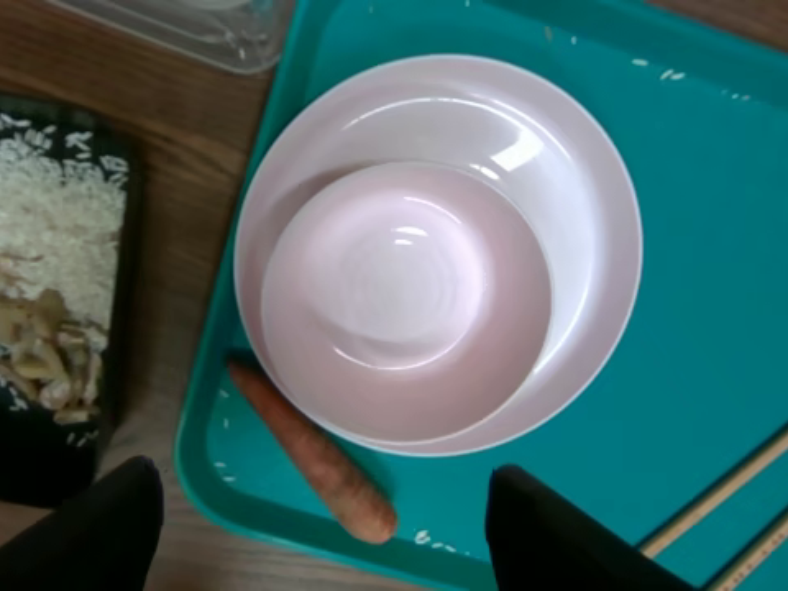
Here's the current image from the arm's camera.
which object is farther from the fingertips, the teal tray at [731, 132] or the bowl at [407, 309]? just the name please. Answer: the teal tray
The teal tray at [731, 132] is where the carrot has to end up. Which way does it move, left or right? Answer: right
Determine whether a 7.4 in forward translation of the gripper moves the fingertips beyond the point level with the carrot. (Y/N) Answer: Y
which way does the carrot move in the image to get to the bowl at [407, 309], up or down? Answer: up
